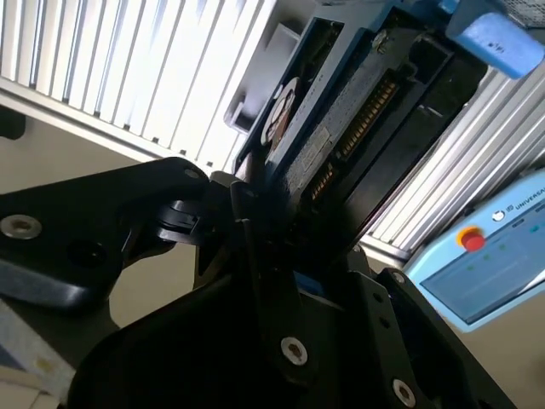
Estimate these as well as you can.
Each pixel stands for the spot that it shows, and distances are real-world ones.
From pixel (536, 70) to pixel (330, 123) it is 17.9 inches.
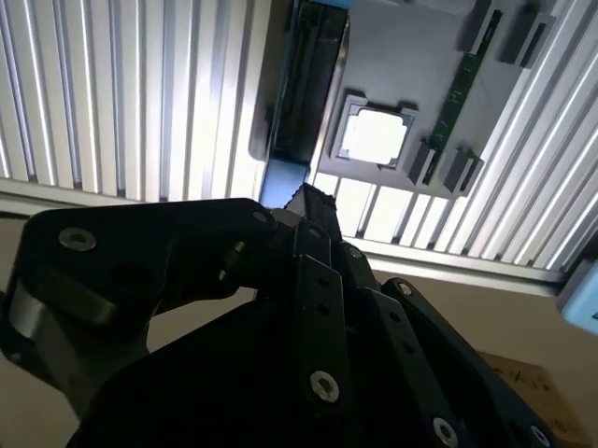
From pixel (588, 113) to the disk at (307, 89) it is 11.7 inches.
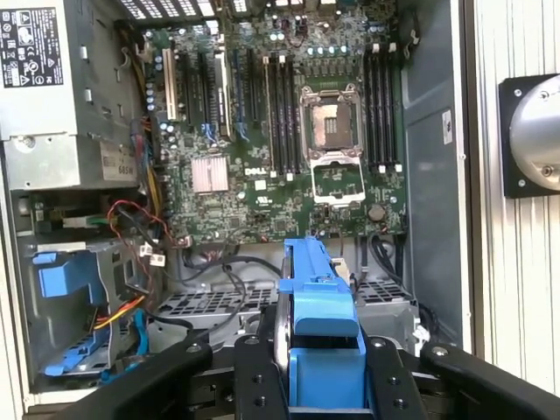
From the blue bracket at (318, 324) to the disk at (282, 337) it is 0.6 inches.
